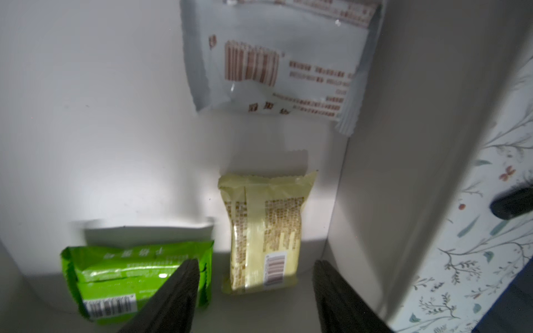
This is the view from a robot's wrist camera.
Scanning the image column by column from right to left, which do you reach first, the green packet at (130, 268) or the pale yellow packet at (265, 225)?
The pale yellow packet.

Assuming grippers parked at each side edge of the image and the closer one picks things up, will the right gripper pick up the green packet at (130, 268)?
No.

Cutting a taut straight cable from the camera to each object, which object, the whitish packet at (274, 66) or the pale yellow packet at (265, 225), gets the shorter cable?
The whitish packet.

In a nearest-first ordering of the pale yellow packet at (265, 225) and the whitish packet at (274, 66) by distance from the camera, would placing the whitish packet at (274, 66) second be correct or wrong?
Wrong.

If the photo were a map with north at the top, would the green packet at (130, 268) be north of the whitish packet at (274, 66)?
No.

